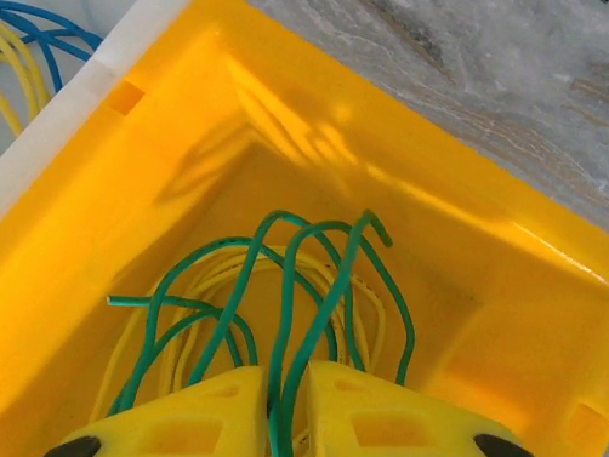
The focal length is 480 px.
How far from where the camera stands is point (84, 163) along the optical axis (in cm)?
10.0

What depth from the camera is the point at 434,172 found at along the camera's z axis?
102mm

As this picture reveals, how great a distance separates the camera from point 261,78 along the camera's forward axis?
11.4 cm

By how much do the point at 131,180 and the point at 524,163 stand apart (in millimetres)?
141

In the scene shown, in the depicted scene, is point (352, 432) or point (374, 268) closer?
point (352, 432)

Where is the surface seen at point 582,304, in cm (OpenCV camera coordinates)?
(5.7, 1.6, 10.1)

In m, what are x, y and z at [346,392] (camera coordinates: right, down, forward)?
(0.007, 0.027, 0.079)

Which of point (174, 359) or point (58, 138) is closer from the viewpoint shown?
point (58, 138)

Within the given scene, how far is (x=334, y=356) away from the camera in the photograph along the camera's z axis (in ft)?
0.52

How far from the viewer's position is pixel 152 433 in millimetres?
69

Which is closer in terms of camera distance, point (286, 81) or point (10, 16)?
point (286, 81)

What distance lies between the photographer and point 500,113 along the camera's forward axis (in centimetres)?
18.3

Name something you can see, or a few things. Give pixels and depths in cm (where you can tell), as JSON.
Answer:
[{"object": "yellow bin", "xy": [257, 96], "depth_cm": 12.6}, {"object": "green cables", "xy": [282, 449]}]

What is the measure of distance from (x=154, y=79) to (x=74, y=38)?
0.244ft

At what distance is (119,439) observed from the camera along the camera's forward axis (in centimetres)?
6.4

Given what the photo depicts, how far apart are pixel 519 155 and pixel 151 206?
13.5cm

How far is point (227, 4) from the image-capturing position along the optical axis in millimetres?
105

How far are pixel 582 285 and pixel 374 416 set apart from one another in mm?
55
